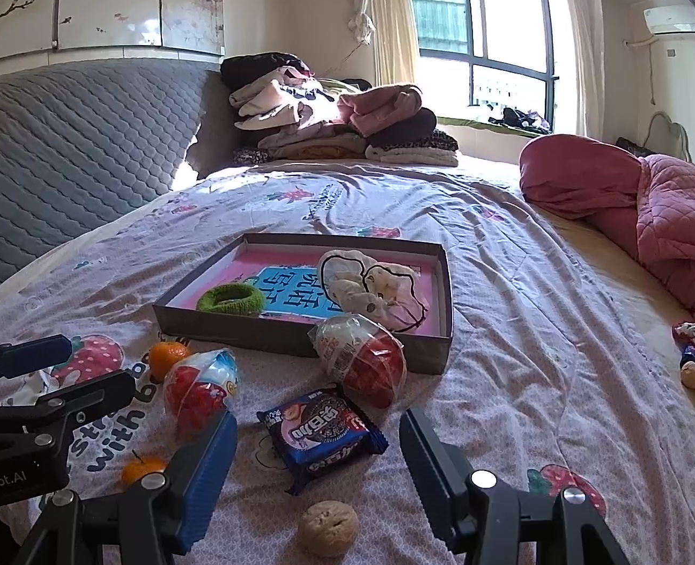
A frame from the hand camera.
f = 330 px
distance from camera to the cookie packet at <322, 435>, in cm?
18.6 cm.
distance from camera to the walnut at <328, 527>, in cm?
13.5 cm.
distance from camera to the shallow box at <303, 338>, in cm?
27.9 cm.
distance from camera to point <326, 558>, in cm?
13.4 cm.
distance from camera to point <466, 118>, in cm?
258.9 cm.
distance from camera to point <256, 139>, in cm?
141.3 cm.
